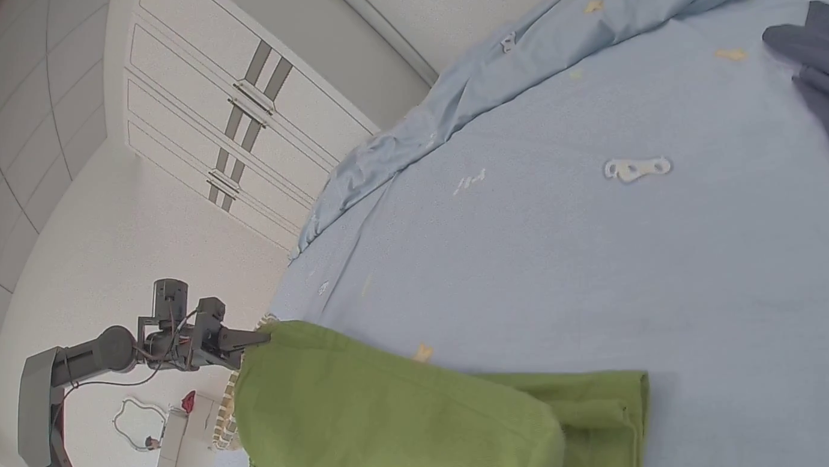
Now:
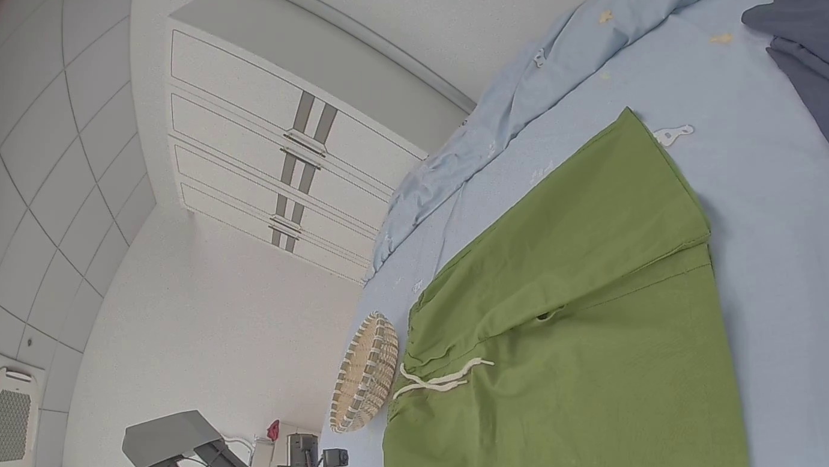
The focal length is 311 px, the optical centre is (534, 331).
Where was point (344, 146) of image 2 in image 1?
[293, 107]
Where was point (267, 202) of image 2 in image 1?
[208, 155]
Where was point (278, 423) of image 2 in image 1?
[193, 394]
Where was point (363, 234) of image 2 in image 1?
[302, 204]
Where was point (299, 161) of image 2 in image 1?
[246, 116]
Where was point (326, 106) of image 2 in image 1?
[282, 60]
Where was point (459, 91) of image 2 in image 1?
[429, 66]
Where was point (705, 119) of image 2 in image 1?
[690, 157]
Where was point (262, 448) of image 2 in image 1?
[175, 420]
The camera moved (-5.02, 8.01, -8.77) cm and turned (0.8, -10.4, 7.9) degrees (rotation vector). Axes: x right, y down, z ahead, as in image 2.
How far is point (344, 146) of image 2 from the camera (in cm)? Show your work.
Same point in image 1: (293, 107)
Lens distortion: too large to triangulate
Estimated depth ≈ 121.0 cm
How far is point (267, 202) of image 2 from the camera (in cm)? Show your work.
Same point in image 1: (208, 155)
Lens distortion: too large to triangulate
Estimated depth ≈ 150.4 cm
